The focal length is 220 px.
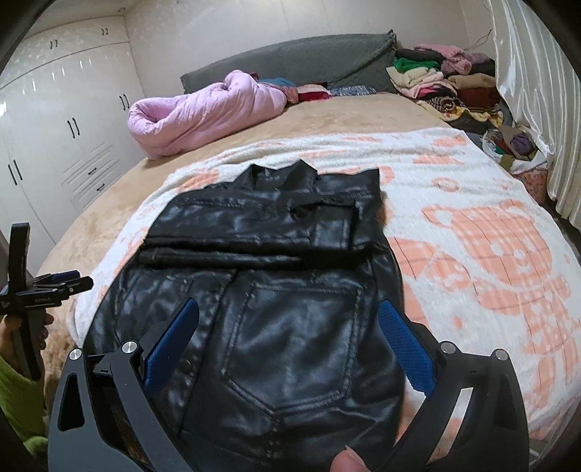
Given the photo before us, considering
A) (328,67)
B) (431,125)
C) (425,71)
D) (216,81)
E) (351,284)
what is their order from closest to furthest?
(351,284) → (431,125) → (425,71) → (328,67) → (216,81)

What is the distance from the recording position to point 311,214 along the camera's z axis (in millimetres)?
314

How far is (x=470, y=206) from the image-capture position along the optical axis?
11.74 inches

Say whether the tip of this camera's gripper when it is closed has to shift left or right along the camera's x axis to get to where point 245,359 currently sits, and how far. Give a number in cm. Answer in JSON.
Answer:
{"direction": "left", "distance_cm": 4.5}

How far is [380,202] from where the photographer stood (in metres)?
0.317

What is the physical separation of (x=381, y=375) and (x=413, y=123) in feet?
2.954

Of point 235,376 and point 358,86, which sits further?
point 358,86

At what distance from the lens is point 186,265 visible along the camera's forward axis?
323 millimetres

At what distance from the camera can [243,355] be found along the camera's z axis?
0.664ft

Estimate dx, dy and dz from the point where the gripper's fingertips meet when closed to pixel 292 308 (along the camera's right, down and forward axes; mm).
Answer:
(3, 39, 105)

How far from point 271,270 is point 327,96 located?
1.645 metres

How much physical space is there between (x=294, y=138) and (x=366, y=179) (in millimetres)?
437

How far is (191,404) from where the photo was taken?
17.0 cm

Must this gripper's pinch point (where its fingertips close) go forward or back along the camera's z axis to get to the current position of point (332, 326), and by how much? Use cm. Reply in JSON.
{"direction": "forward", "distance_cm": 7.9}

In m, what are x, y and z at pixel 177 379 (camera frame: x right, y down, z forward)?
(-0.125, 0.159, 0.190)

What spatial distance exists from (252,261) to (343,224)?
0.423ft

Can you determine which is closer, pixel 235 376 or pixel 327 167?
pixel 235 376

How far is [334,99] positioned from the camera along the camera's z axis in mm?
1364

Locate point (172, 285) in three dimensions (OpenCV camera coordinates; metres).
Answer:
(-0.171, 0.068, 0.290)

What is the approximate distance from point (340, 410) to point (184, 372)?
16.8cm

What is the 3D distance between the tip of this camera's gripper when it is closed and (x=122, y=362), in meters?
0.097

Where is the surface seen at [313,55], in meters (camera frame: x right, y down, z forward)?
(0.214, -1.631, 1.472)

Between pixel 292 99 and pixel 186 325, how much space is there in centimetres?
163.6

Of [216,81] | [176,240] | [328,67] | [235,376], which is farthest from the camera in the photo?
[216,81]

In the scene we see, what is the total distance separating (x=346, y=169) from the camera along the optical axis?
1.540 ft

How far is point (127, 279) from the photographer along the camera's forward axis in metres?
0.317

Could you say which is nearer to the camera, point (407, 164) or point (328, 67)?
point (407, 164)
